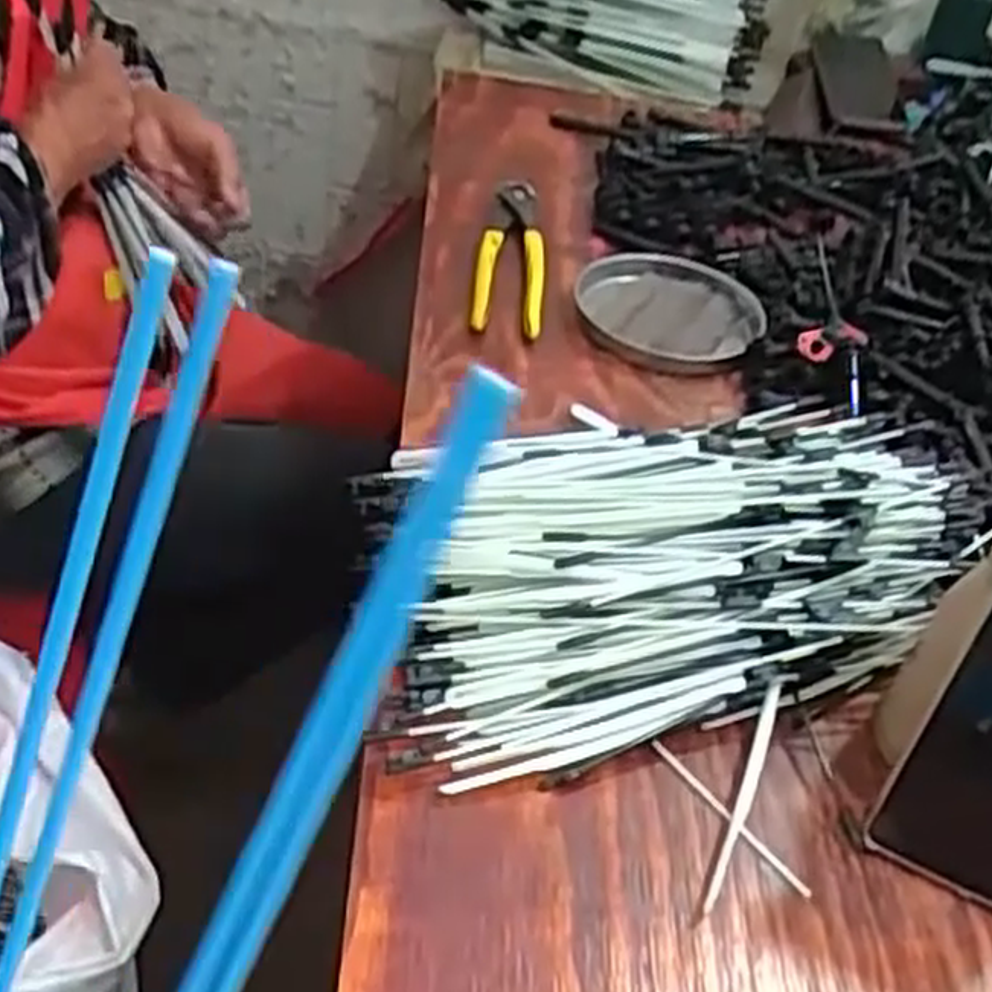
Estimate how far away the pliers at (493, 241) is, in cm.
86.1
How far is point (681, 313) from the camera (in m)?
0.830
